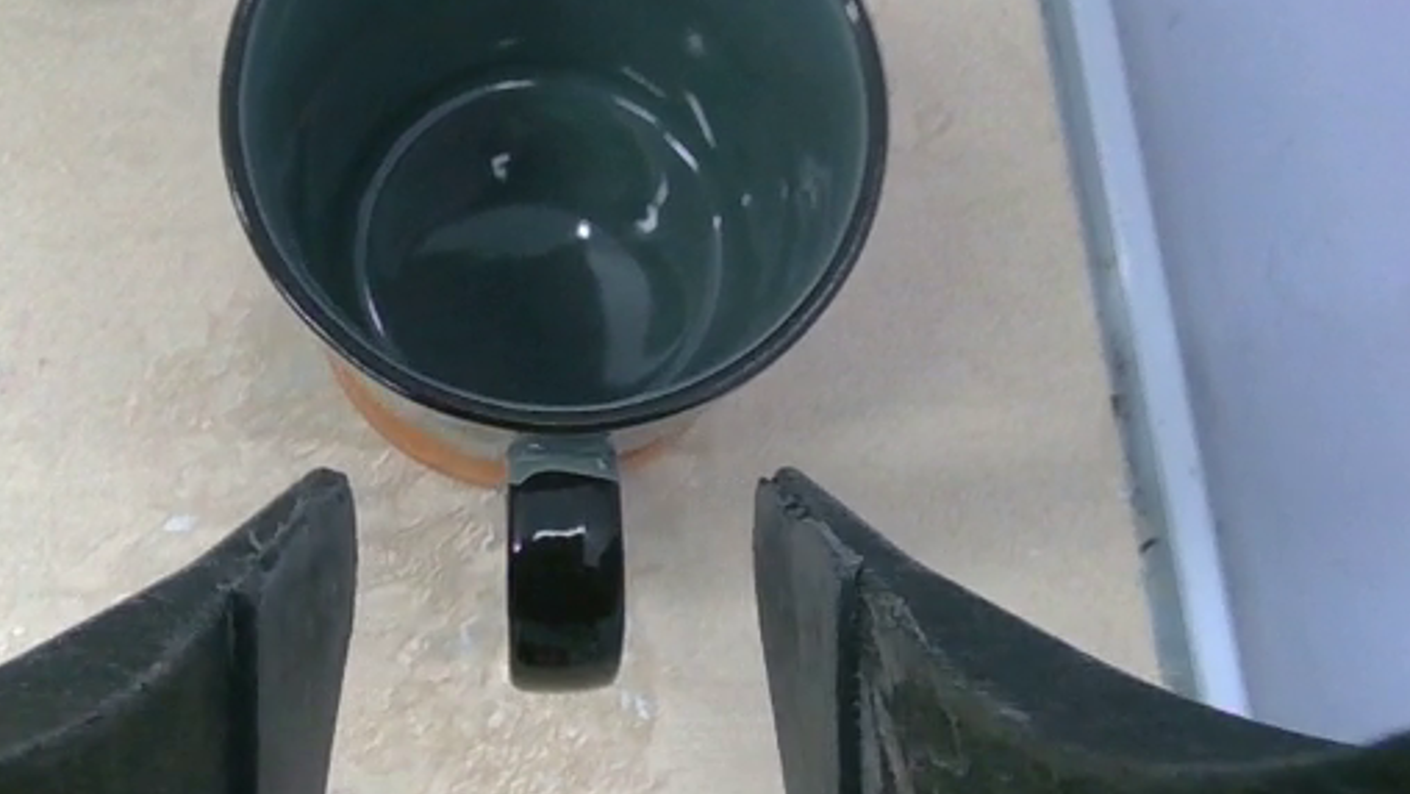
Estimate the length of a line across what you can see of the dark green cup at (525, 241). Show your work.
Actual size ~ 8.4 cm
Endpoints: (337, 355), (869, 33)
Size in pixels = sqrt((869 - 337)**2 + (355 - 33)**2) = 622 px
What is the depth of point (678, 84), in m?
0.228
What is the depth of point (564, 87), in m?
0.243
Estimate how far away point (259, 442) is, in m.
0.244
